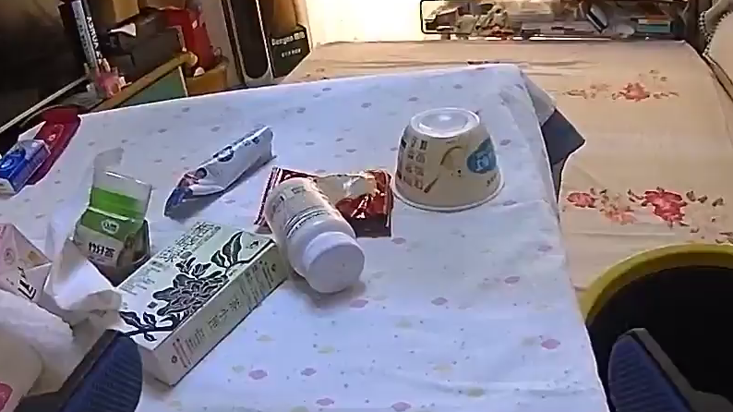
A robot reported the toothpaste tube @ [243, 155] as the more distant object compared with the white supplement bottle @ [320, 247]. Was that report accurate?
Answer:
yes
Suppose the white supplement bottle @ [320, 247] and the toothpaste tube were shifted, keeping their distances from the camera, so it looked straight through both. Which would be in front, the white supplement bottle @ [320, 247] or the toothpaste tube?
Answer:
the white supplement bottle
